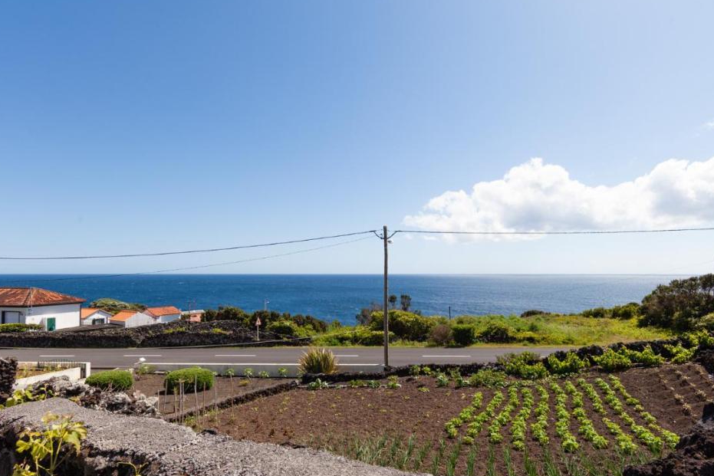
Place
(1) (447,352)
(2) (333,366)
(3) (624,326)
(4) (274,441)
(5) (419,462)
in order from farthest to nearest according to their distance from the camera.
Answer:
(3) (624,326)
(1) (447,352)
(2) (333,366)
(4) (274,441)
(5) (419,462)

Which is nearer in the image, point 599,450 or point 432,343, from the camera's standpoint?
point 599,450

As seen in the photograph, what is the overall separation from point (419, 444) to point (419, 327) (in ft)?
57.1

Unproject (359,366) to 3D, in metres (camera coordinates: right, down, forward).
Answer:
(0.20, 5.39, 16.61)

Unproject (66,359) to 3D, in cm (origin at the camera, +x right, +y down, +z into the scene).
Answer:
(-1264, 558, 1946)

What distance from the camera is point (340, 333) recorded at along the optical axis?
24.6 m

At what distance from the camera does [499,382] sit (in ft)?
35.2

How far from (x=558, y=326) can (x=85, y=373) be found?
23387 mm

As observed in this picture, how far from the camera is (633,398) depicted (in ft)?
26.8

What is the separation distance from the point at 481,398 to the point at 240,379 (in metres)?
8.69

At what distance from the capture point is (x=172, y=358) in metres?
20.4

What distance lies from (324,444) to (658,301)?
90.8 feet

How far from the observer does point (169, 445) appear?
332 centimetres

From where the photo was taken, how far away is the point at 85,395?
648 cm

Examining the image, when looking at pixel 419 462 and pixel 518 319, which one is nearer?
pixel 419 462

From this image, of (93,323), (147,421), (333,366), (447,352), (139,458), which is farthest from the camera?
(93,323)

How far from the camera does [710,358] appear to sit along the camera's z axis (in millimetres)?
9769

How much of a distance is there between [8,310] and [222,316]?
14.1 m

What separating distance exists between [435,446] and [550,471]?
2.15 meters

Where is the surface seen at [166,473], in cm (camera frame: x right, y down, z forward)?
(-128, 164, 287)

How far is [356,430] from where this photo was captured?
7556 mm

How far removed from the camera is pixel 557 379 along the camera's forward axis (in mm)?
10676

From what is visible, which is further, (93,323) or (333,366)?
(93,323)
